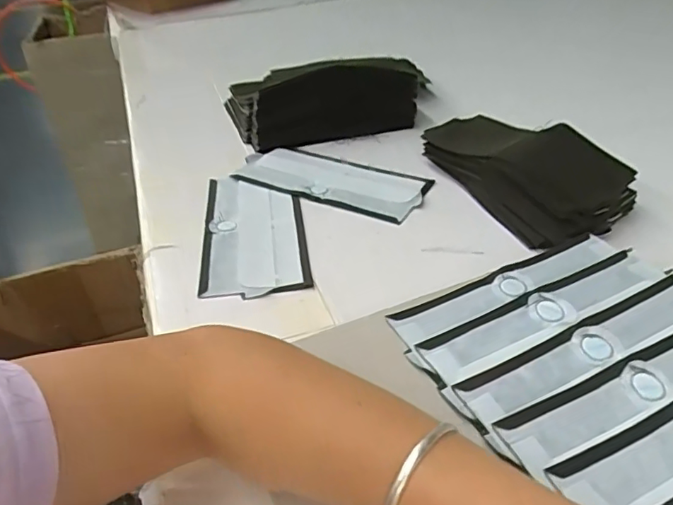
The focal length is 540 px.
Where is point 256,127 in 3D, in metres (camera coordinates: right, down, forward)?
(-0.108, -0.168, 0.722)

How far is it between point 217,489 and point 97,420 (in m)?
0.103

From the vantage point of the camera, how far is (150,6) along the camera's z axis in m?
1.231

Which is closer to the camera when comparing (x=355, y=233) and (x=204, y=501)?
(x=204, y=501)

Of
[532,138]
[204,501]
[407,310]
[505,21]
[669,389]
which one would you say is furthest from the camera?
[505,21]

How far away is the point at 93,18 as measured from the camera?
4.569 ft

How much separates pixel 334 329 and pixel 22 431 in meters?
0.251

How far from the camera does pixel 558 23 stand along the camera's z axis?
5.351 feet

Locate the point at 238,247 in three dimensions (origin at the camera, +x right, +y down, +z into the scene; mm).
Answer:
(-101, -5, 556)

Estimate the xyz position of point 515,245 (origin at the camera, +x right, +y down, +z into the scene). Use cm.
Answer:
(18.3, -0.8, 54.5)

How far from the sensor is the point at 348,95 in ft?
2.332

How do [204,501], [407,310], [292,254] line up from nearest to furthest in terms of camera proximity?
[204,501] → [407,310] → [292,254]

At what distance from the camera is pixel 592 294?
440 mm

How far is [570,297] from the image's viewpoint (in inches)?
17.27

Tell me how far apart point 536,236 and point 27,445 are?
1.544 ft

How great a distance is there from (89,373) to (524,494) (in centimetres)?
21.2

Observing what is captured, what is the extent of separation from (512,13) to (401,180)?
1155mm

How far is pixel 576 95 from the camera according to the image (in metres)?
1.875

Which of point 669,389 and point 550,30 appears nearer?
point 669,389

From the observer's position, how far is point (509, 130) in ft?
2.108

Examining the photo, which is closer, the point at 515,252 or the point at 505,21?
the point at 515,252

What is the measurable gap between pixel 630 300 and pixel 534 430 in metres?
0.159

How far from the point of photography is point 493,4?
1.473 m
